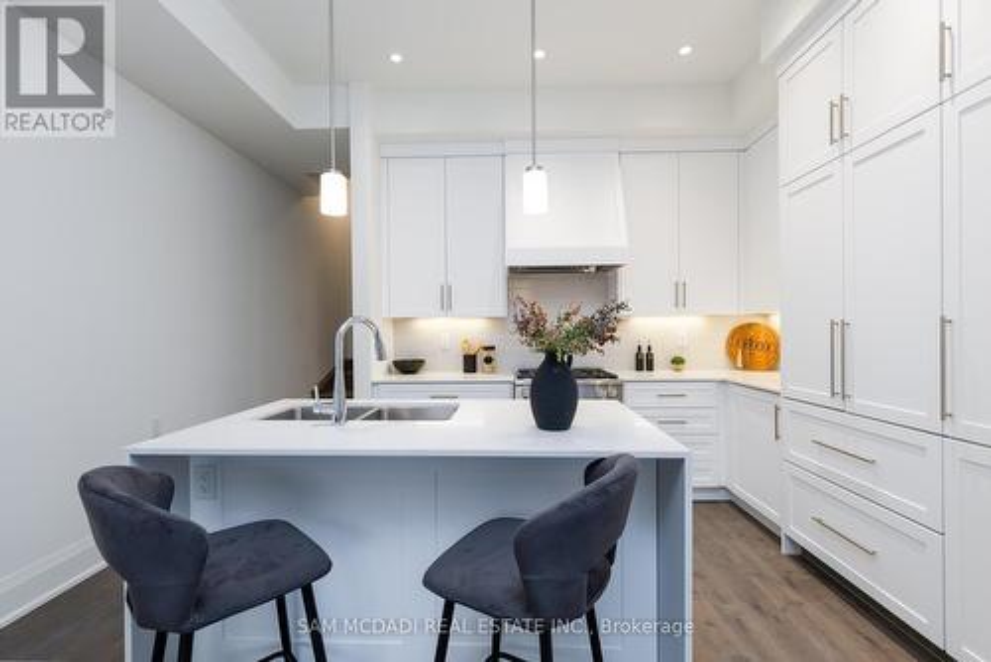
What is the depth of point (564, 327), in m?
1.729
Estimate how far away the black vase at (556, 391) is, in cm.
176.1
